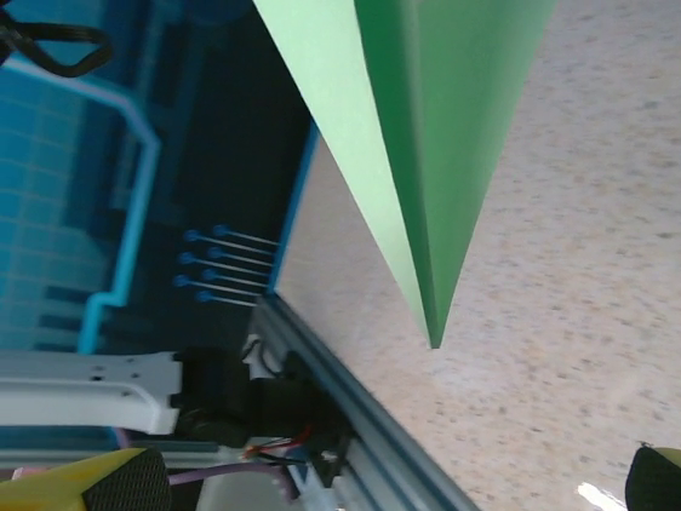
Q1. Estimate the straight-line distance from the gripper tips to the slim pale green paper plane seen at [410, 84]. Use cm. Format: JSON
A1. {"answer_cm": 7.2}

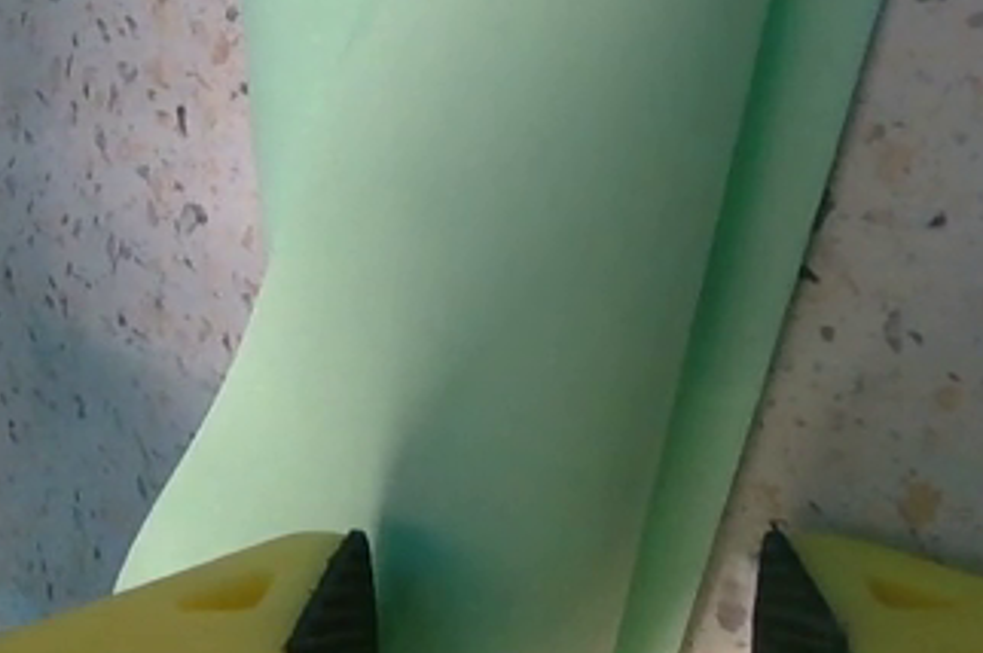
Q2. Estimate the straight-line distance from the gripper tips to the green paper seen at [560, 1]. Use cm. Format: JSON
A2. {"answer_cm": 4.6}

